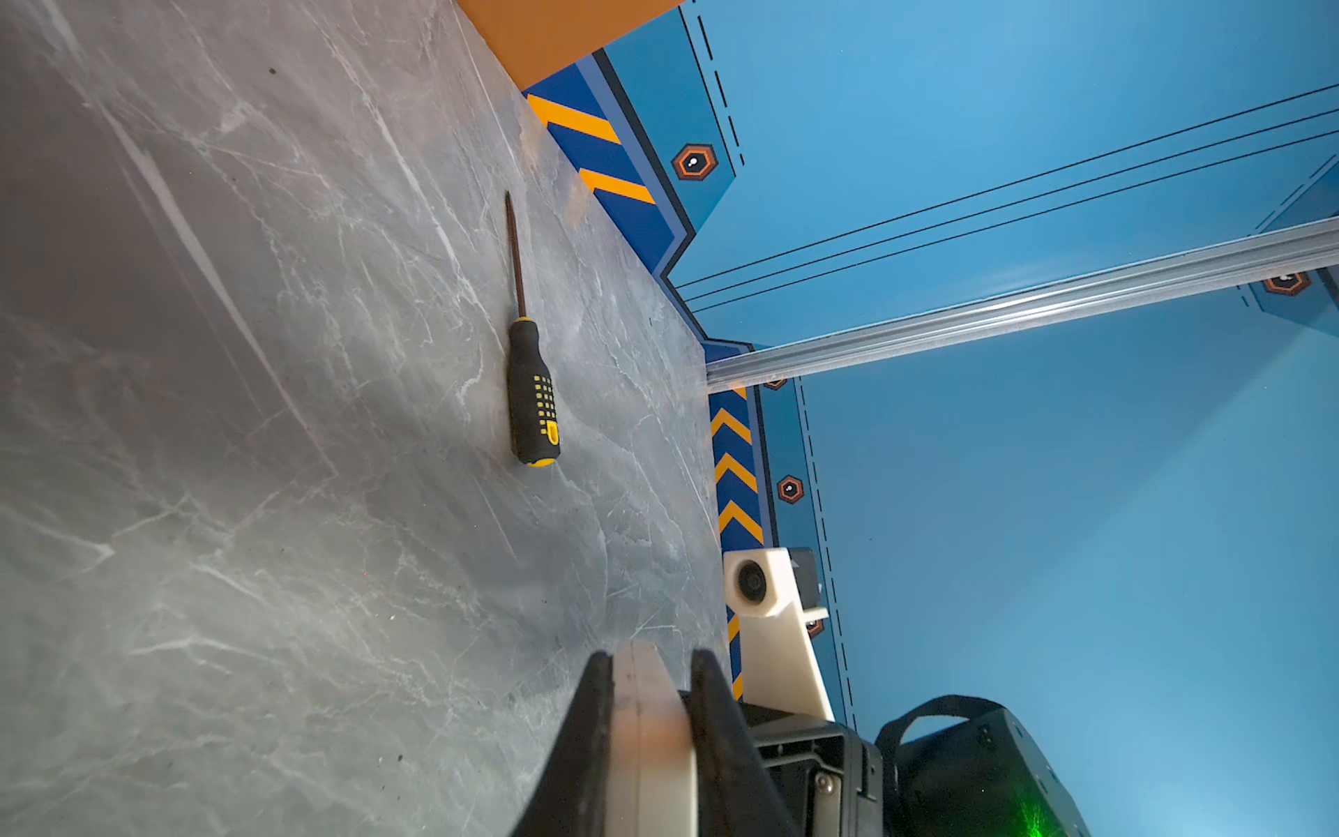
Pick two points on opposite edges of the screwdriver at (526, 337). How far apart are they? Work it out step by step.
Physical size ~ 17.7 cm
Edge pixels: (515, 216), (538, 466)
Size in pixels = sqrt((538 - 515)**2 + (466 - 216)**2) = 251 px
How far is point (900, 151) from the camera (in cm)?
47.7
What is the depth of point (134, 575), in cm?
14.0
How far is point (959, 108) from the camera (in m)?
0.436
